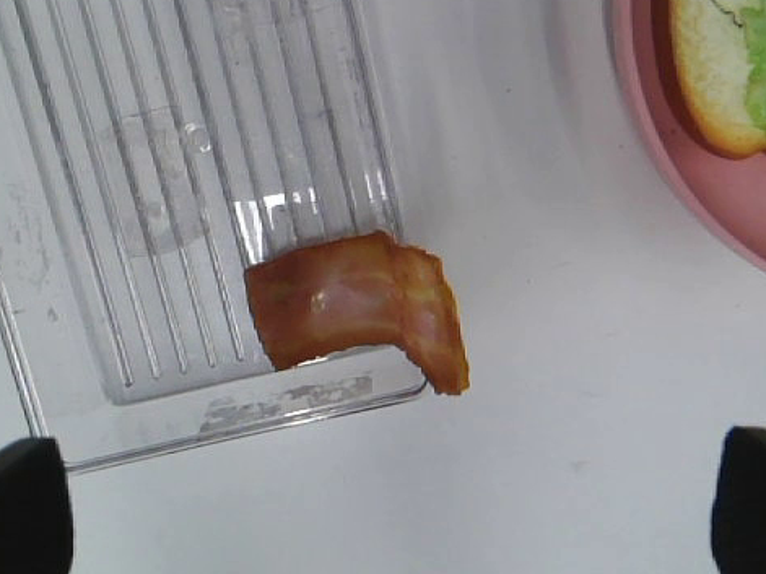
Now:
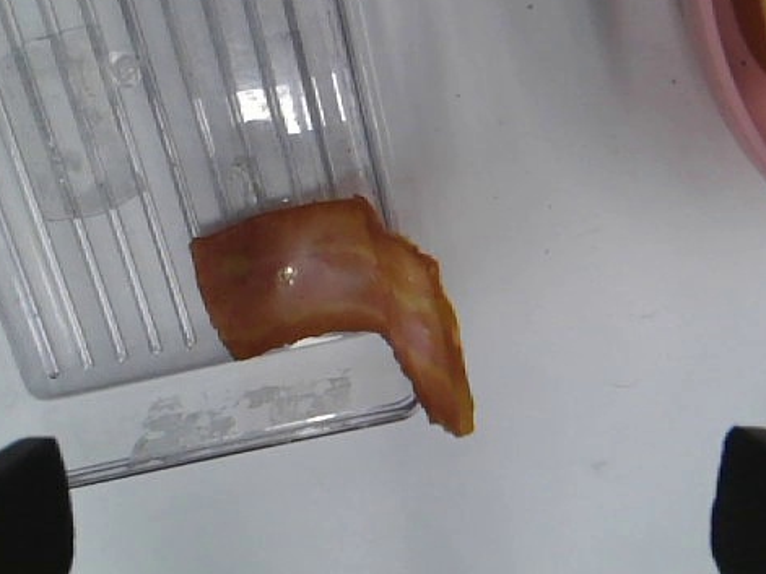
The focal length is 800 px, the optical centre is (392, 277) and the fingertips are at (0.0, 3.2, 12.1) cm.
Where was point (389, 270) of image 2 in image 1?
[403, 278]
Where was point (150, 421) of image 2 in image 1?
[211, 412]
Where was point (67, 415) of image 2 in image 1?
[138, 417]
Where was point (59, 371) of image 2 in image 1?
[133, 381]
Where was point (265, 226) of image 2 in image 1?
[303, 258]
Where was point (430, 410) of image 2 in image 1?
[435, 383]
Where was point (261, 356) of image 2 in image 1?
[297, 367]
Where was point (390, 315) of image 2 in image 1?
[404, 318]
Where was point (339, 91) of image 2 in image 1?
[362, 154]
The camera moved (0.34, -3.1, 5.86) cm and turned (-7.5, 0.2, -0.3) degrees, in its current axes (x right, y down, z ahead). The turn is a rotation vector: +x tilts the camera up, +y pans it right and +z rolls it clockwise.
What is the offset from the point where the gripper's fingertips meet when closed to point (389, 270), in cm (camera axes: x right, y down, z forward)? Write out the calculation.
In image 1: (403, 278)
Lens distortion: small
With the camera's turn undone = (403, 278) rotated by (7.5, -0.2, 0.3) degrees = (401, 173)
Parallax in y = 173 − 270 = -97 px
Pixels from centre = 173 − 277 = -104 px
Depth = (focal length × move down − pixels from centre × move ahead) ÷ parallax = (800 × (-3.1) − (-104) × 5.86) ÷ (-97) = (-2480 − (-609.44)) ÷ (-97) = -1870.56 ÷ (-97) = 19.3 cm
Right of the camera = (x − centre x) × depth ÷ focal length = (389 − 392) × 19.3 ÷ 800 = -0.1 cm
Down from the camera = (y − centre y) × depth ÷ focal length = (270 − 277) × 19.3 ÷ 800 = -0.2 cm
From the fingertips = (right, down, depth) − fingertips = (-0.1, -0.2, 19.3) − (0.0, 3.2, 12.1) = (-0.1, -3.4, 7.2) cm
Between the fingers? no
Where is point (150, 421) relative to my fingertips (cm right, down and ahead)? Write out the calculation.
In image 1: (211, 412)
Lens distortion: small
With the camera's turn undone = (211, 412) rotated by (7.5, -0.2, 0.3) degrees = (210, 305)
Parallax in y = 305 − 421 = -116 px
Pixels from centre = 305 − 277 = 28 px
Depth = (focal length × move down − pixels from centre × move ahead) ÷ parallax = (800 × (-3.1) − 28 × 5.86) ÷ (-116) = (-2480 − 164.08) ÷ (-116) = -2644.08 ÷ (-116) = 22.8 cm
Right of the camera = (x − centre x) × depth ÷ focal length = (150 − 392) × 22.8 ÷ 800 = -6.9 cm
Down from the camera = (y − centre y) × depth ÷ focal length = (421 − 277) × 22.8 ÷ 800 = 4.1 cm
From the fingertips = (right, down, depth) − fingertips = (-6.9, 4.1, 22.8) − (0.0, 3.2, 12.1) = (-6.9, 0.9, 10.7) cm
Between the fingers? no
